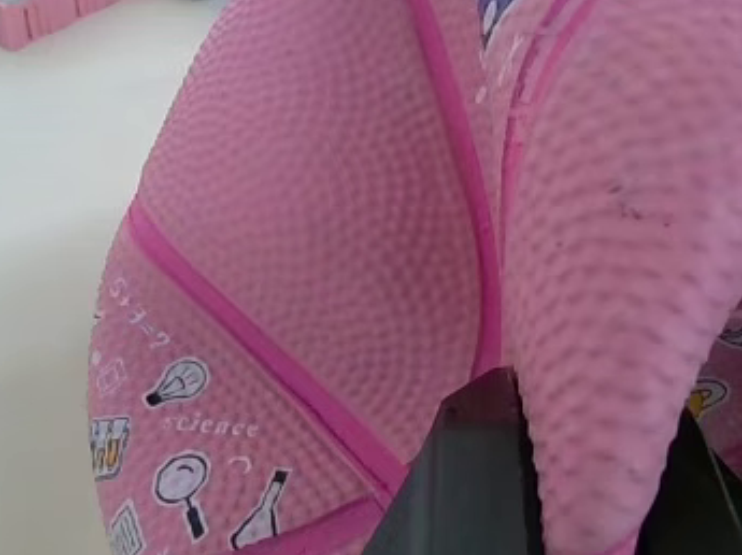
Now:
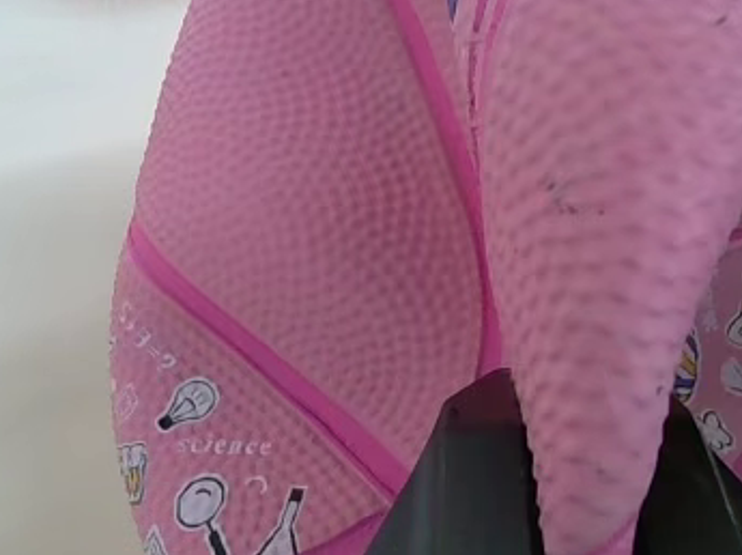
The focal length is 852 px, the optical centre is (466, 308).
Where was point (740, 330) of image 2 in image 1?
hidden
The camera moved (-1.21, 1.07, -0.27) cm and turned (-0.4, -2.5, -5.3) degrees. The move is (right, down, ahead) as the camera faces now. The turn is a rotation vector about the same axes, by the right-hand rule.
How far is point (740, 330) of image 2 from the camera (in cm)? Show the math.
Same point in image 1: hidden, so can't triangulate
Estimated depth ~ 14.0 cm
